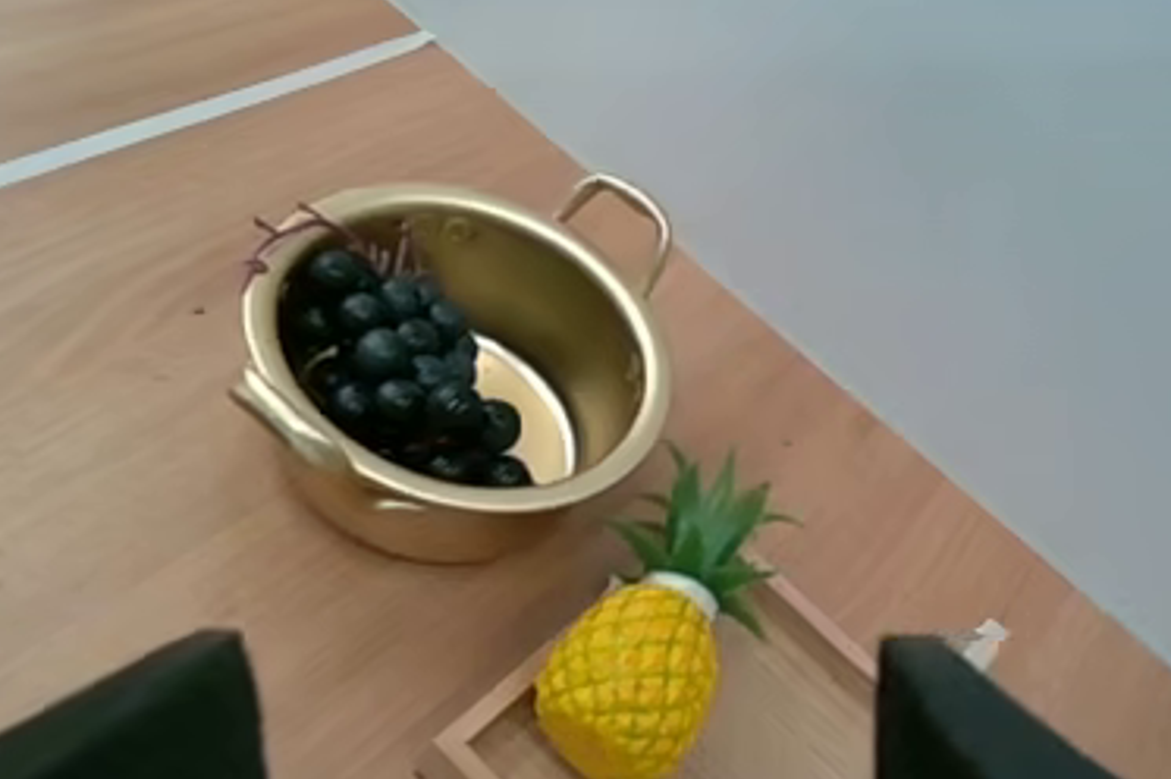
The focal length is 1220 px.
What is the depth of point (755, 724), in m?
0.47
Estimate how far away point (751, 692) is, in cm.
48.1
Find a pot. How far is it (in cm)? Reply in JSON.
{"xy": [576, 353], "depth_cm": 54.3}
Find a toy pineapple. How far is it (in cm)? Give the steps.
Location: (629, 683)
Endpoints: (585, 777), (734, 486)
Apparent span = √((734 − 585)² + (777 − 486)²) = 327 px
Actual span ≈ 11.6 cm
Depth = focal length × actual span / apparent span = 1220 × 11.6 / 327 = 43.3 cm
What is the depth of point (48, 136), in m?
0.55
